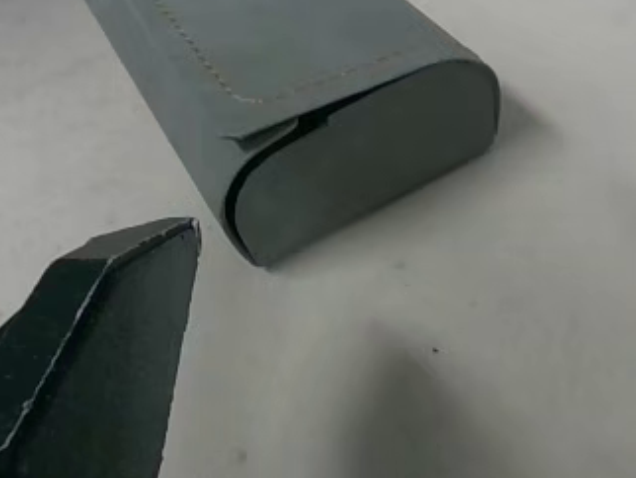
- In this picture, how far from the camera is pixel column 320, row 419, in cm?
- Pixel column 320, row 419 sits about 12.7 centimetres away.
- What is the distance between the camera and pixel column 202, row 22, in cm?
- I'd say 14.6 centimetres.
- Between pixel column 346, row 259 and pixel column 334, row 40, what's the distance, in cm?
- Around 4.1 centimetres, point to point.
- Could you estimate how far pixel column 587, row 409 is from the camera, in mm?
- Somewhere near 118 millimetres.
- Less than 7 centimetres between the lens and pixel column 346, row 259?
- Nope
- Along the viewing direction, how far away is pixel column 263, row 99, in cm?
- 12.6 centimetres or so.
